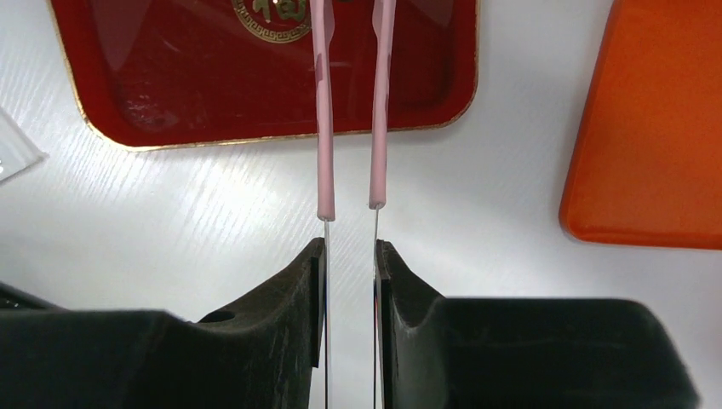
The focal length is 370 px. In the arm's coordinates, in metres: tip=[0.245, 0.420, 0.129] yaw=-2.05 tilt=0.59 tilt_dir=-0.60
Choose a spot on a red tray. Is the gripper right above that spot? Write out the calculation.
Red tray: pixel (191, 68)
Spot straight below the gripper: (347, 182)
Error right in the image ≈ -0.096 m
Error up in the image ≈ 0.076 m
Image right, in the arm's axes = (cos(yaw), sin(yaw)) = (cos(-2.05), sin(-2.05)) = (-0.461, -0.887)
Image up, in the arm's axes = (-sin(yaw), cos(yaw)) = (0.887, -0.461)
Move = error right × image right + error up × image up = -0.096 × (-0.461, -0.887) + 0.076 × (0.887, -0.461) = (0.112, 0.050) m
Target = tip + move = (0.245, 0.420) + (0.112, 0.050) = (0.357, 0.470) m
Distance to move = √(0.112² + 0.050²) = 0.123 m
Lined up (within 0.02 m)? 0.123 ≥ 0.02, so no
